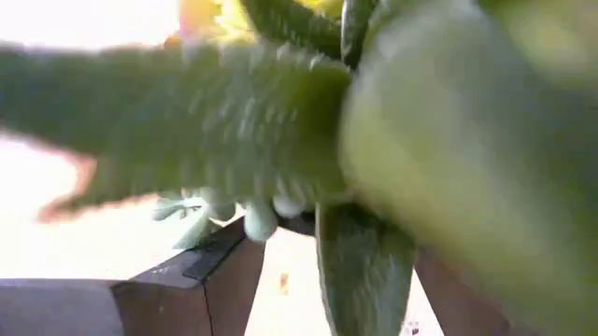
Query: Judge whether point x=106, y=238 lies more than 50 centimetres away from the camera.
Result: No.
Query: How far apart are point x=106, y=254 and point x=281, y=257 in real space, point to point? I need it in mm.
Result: 128 millimetres.
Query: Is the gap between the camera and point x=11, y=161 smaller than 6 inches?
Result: No.
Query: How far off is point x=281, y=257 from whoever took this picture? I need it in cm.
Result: 18.6 centimetres.
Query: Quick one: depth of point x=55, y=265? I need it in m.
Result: 0.217 metres.
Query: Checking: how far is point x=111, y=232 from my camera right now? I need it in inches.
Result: 8.4 inches.
